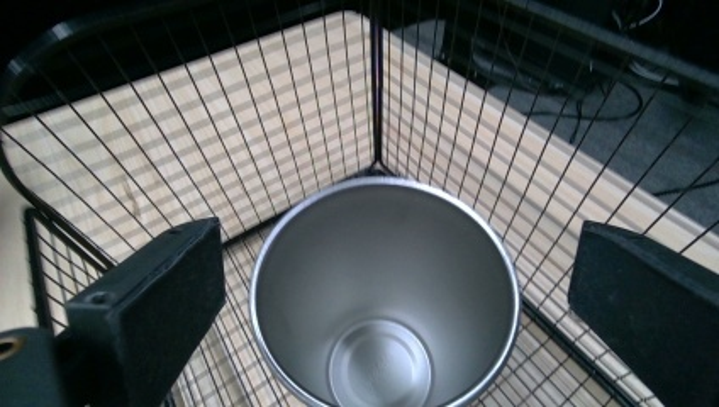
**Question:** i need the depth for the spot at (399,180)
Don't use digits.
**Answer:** Fourteen centimetres.

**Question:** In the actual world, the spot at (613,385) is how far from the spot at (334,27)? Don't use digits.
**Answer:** Forty-seven centimetres.

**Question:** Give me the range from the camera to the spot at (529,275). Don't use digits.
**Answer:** Twenty-four centimetres.

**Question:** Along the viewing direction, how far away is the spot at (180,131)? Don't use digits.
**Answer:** Thirty-six centimetres.

